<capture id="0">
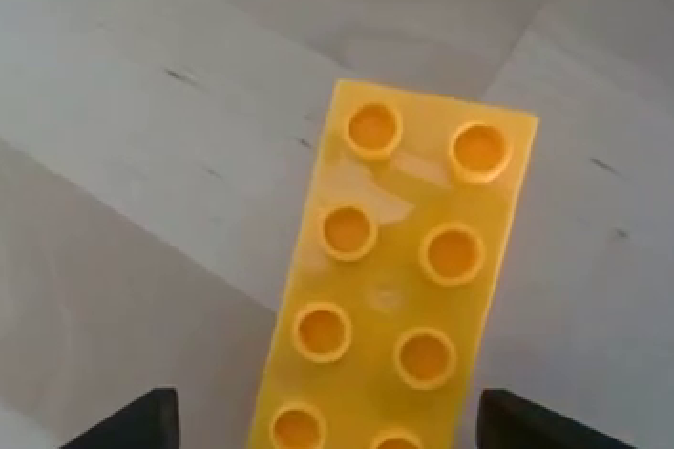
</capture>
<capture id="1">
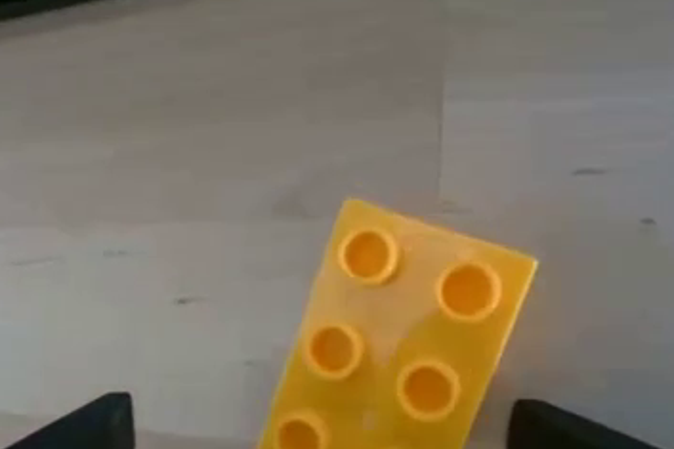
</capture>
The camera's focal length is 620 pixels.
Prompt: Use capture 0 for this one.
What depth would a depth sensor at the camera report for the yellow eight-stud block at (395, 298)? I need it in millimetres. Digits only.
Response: 94

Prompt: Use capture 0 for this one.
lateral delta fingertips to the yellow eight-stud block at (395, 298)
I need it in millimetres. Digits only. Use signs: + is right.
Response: 9

